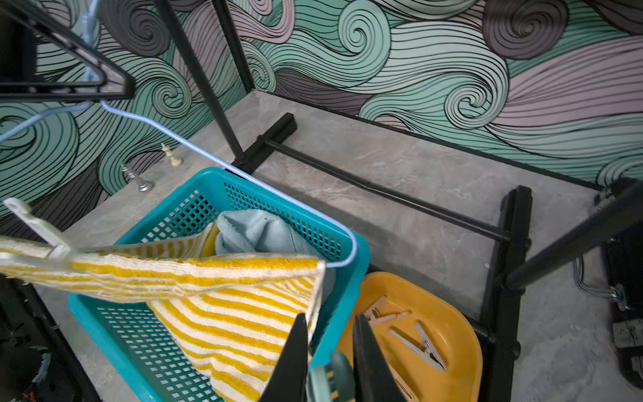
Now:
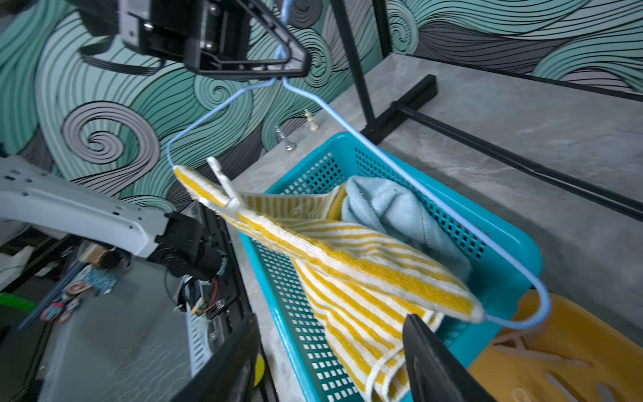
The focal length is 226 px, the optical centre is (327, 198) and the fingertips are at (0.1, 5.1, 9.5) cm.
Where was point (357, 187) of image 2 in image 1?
[229, 222]
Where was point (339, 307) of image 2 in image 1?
[223, 348]
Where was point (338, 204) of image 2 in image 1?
[211, 243]
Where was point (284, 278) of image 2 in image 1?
[152, 344]
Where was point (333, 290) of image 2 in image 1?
[214, 333]
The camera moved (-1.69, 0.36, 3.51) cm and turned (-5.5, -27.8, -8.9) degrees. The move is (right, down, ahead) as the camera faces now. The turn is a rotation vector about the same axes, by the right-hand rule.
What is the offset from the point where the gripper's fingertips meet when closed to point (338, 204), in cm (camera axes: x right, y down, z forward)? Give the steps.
In image 1: (211, 243)
Lens distortion: small
Without the rotation = (211, 243) rotated by (5.5, 27.8, 8.9) degrees = (327, 209)
Shift in x = 327 - 338 = -11 px
Pixels from centre = 327 - 327 = 0 px
Depth = (focal length * move right - pixels from centre * move ahead) / shift = (226 * (-1.69) - 0 * 3.51) / (-11) = (-381.94 - 0) / (-11) = -381.94 / (-11) = 34.7 cm
Right of the camera = (x - centre x) * depth / focal length = (338 - 327) * 34.7 / 226 = 1.7 cm
Down from the camera = (y - centre y) * depth / focal length = (204 - 198) * 34.7 / 226 = 0.9 cm
Offset = (right, down, depth) - fingertips = (1.7, 0.9, 34.7) - (0.1, 5.1, 9.5) = (1.6, -4.2, 25.2) cm
Between the fingers? no
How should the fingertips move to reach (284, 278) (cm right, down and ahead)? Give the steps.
In image 1: (152, 344)
Lens distortion: small
Without the rotation = (152, 344) rotated by (5.5, 27.8, 8.9) degrees = (278, 275)
Shift in x = 278 - 284 = -6 px, too small to triangulate
Depth ~ 34.7 cm
Right of the camera ~ -6.6 cm
Down from the camera ~ 11.5 cm
Offset = (right, down, depth) - fingertips = (-6.6, 11.5, 34.7) - (0.1, 5.1, 9.5) = (-6.7, 6.4, 25.2) cm
Between the fingers? no
